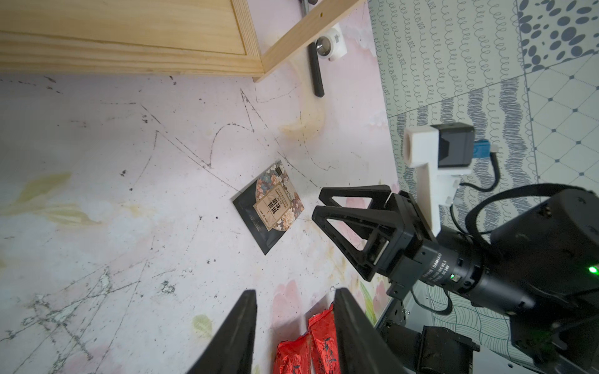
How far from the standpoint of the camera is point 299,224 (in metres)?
0.306

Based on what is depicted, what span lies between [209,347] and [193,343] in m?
0.179

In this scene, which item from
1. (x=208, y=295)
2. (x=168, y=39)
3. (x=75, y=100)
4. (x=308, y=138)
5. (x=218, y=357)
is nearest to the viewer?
(x=218, y=357)

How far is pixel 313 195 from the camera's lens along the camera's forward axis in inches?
13.14

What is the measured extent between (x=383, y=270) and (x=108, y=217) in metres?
0.235

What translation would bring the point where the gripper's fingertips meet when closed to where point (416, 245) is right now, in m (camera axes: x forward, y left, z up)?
(0.080, -0.101, 0.001)

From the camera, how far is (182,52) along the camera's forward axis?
190 millimetres

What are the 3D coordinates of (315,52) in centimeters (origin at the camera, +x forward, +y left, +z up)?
(34.8, -3.4, 20.1)

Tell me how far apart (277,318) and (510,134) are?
0.604 m

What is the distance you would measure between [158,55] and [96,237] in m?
0.145

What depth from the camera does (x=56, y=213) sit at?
14.6 centimetres

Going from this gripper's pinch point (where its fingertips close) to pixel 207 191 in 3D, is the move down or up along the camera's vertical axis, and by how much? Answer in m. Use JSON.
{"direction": "up", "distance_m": 0.041}

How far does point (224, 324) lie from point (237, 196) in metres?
0.177

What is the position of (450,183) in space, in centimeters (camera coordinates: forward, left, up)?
(18.3, -13.5, -0.1)

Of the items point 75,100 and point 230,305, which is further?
point 230,305

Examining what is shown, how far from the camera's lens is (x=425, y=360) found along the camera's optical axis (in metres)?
0.345

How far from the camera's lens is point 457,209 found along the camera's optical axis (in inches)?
22.55

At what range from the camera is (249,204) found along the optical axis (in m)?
0.251

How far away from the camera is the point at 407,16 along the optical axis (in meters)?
0.557

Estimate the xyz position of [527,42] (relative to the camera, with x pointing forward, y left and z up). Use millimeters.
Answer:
(425, -471, 266)

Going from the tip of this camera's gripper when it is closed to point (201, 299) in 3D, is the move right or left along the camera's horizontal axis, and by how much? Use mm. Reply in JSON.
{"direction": "left", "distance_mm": 92}

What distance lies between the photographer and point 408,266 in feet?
0.580

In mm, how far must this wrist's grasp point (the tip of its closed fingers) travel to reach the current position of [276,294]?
195

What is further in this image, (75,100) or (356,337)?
(75,100)

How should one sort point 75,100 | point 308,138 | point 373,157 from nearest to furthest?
point 75,100
point 308,138
point 373,157

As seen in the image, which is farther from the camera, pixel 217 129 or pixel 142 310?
pixel 217 129
